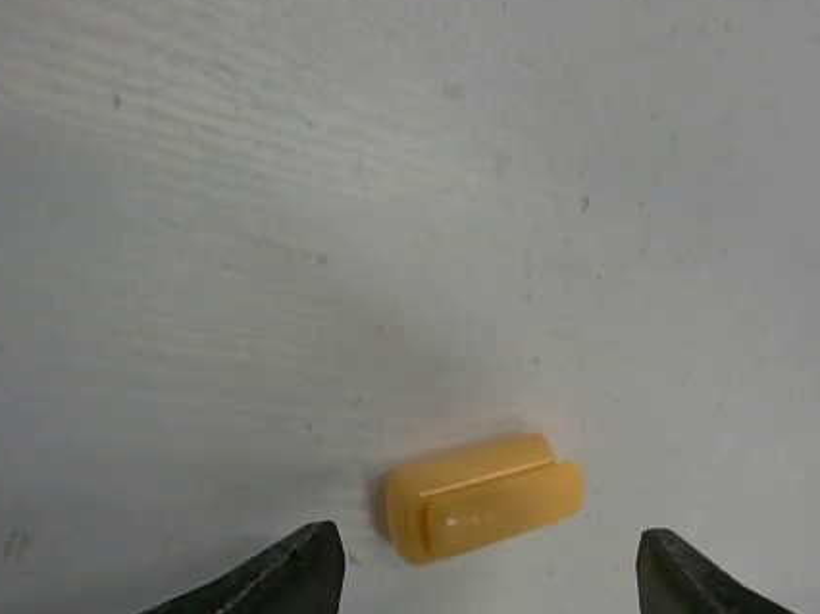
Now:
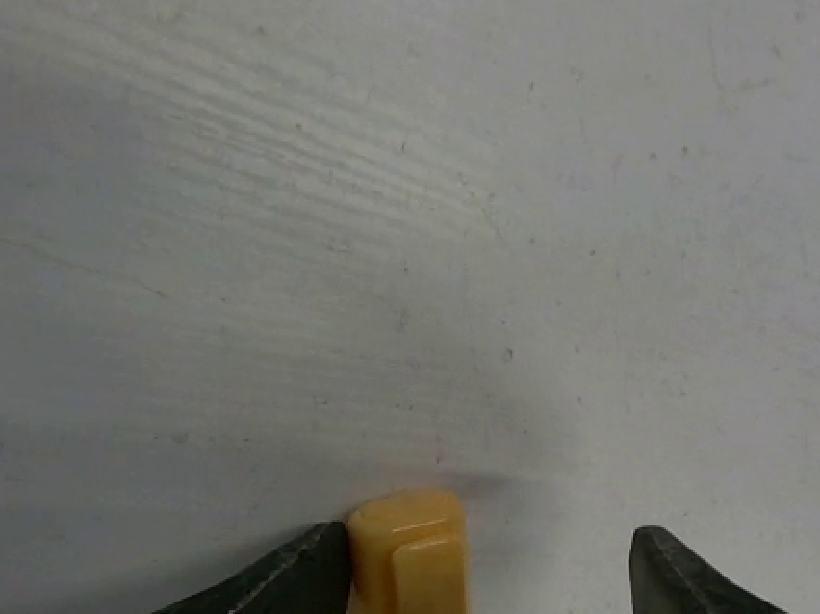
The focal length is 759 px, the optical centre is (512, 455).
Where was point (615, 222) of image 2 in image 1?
[670, 87]
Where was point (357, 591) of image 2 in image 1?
moved
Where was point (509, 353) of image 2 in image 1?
[584, 201]
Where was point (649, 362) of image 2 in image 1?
[697, 220]
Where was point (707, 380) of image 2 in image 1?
[744, 240]
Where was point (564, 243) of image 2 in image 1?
[630, 103]
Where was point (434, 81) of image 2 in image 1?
out of view
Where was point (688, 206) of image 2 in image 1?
[729, 78]
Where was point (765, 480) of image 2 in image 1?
[791, 340]
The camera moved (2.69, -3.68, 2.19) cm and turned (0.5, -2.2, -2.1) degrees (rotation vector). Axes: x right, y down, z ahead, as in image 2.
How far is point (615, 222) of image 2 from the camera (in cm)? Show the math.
In image 1: (670, 87)
Lens distortion: small
Without the rotation = (670, 87) rotated by (-0.5, 2.2, 2.1) degrees = (713, 98)
Disparity in y = 98 - 222 = -124 px
Pixels from centre = 98 - 455 = -357 px
Depth = (focal length * move down - pixels from centre * move ahead) / disparity = (759 * (-3.68) - (-357) * 2.19) / (-124) = (-2793.12 - (-781.83)) / (-124) = -2011.29 / (-124) = 16.2 cm
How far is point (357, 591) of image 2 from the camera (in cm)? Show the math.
In image 1: it moved, so can't triangulate
Estimated depth: about 15.3 cm
